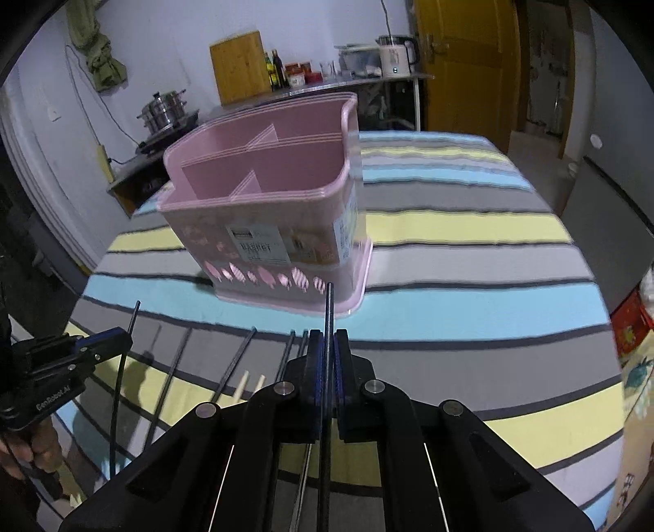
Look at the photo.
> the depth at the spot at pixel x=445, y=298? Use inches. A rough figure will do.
7 in
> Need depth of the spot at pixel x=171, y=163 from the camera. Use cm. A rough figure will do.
16 cm
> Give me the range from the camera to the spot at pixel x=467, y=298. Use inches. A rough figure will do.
7 in
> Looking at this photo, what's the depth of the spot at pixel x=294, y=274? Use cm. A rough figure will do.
17 cm
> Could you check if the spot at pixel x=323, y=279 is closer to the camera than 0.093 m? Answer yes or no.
no
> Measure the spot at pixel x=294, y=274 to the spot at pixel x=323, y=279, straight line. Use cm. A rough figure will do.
2 cm
